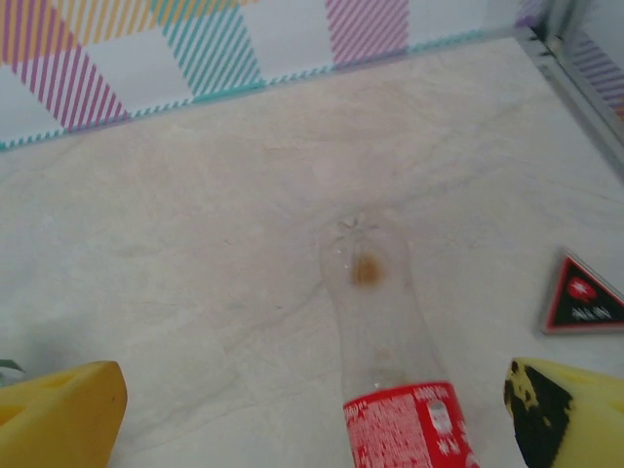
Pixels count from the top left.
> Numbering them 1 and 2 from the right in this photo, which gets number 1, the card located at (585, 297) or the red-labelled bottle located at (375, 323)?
The card.
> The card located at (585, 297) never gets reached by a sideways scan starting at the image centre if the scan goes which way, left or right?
Left.
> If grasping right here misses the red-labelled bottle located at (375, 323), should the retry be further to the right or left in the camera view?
Right.
